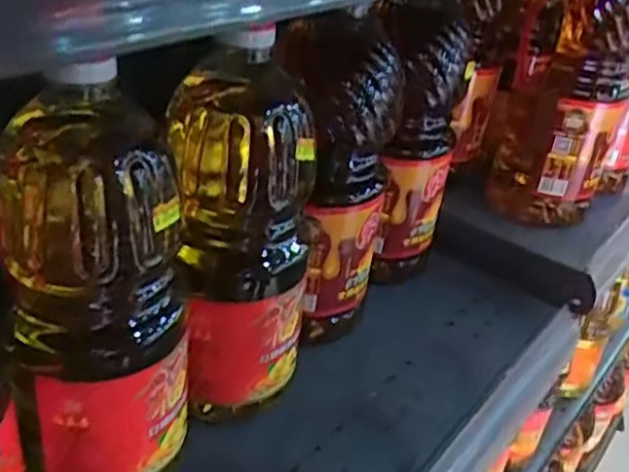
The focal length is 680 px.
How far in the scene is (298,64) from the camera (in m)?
0.436

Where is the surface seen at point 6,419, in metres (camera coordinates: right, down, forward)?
(-0.153, 0.091, 0.338)

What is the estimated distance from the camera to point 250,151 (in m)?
0.390

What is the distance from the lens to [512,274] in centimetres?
64.2

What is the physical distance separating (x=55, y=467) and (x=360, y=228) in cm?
26.8

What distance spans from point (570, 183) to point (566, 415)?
608 millimetres

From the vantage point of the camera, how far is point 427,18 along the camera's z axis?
510mm

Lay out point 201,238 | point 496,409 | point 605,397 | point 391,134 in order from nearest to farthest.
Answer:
point 201,238
point 391,134
point 496,409
point 605,397

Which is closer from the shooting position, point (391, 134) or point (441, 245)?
point (391, 134)

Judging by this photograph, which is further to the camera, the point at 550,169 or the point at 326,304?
the point at 550,169

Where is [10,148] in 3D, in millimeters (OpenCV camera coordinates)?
(-152, -44, 339)

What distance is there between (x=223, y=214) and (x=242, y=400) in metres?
0.142

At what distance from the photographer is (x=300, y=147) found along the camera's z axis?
1.319ft

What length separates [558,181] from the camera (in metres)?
0.678

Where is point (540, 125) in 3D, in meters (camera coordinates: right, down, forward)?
(0.220, -0.108, 0.668)

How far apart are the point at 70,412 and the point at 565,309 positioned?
471mm

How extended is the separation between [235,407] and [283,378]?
4.0cm

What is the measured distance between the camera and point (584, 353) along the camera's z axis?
3.603 ft

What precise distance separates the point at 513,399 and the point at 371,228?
186mm

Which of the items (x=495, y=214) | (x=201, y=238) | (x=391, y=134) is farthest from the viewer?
(x=495, y=214)

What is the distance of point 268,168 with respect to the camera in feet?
1.305

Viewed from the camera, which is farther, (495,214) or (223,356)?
(495,214)

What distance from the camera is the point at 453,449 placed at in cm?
51.4
